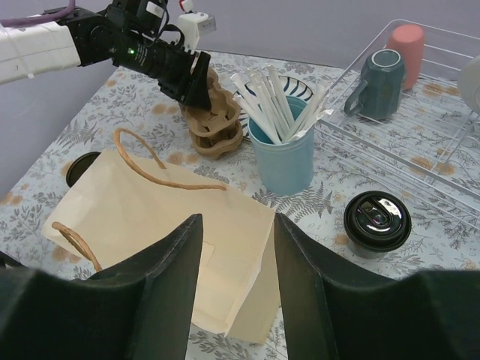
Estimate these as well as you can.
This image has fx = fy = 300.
the bag near (127,202) lateral position vs fingertips (millimetres): 140 left
the bag near (127,202) forward offset from the fingertips along the gripper's axis (millimetres): 137
